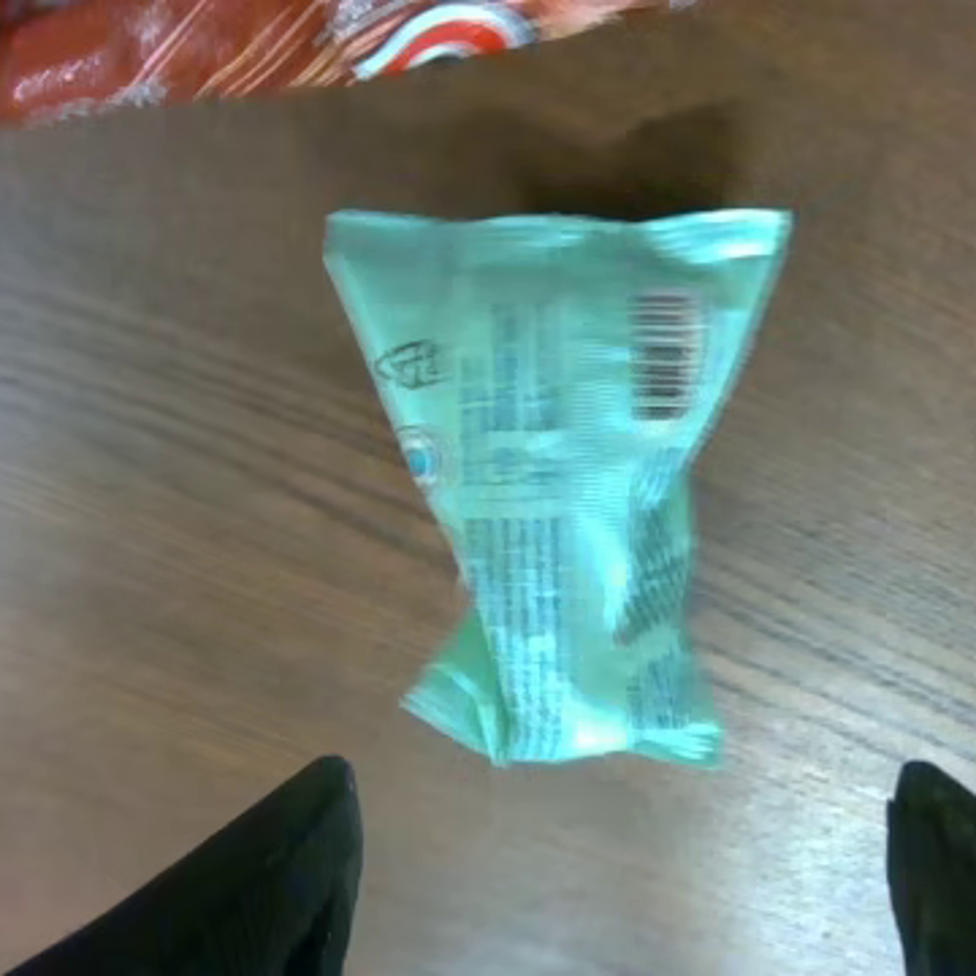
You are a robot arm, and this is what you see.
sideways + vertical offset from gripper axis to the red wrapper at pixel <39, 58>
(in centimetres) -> left by 10 cm, up by 8 cm
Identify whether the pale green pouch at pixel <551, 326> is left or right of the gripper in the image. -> left
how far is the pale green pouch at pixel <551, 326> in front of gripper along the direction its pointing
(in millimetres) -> 79 mm
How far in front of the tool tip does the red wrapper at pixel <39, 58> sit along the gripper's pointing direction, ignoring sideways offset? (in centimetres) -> 10 cm
